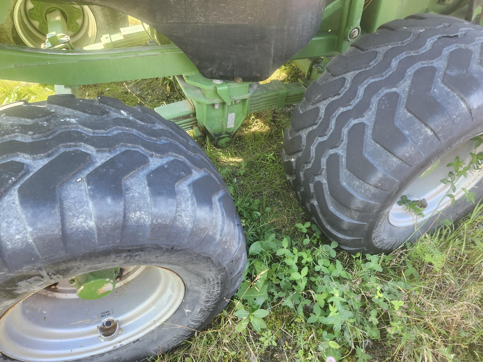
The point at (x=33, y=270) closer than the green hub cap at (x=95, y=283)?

yes

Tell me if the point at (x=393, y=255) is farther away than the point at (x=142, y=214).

yes

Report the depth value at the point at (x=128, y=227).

98.2 cm

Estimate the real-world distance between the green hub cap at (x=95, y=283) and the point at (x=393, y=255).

107.5 cm

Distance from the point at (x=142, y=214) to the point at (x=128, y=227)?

4.3 cm

